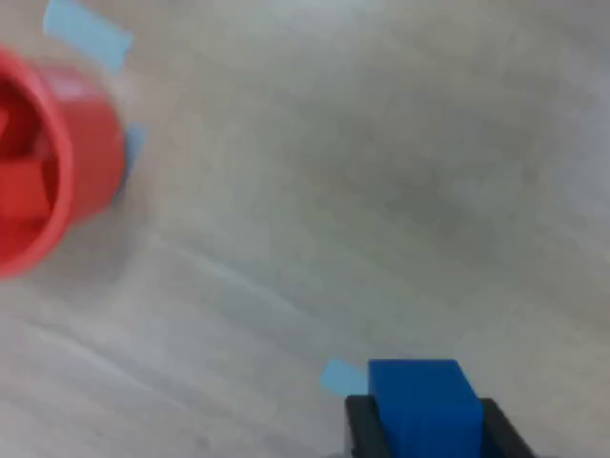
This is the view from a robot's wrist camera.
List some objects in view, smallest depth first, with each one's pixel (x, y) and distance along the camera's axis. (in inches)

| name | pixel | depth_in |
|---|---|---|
| red cup | [62, 138] | 9.0 |
| red block | [23, 193] | 10.9 |
| blue tape piece | [84, 30] | 11.3 |
| blue tape piece | [135, 135] | 11.8 |
| blue tape piece | [342, 379] | 12.7 |

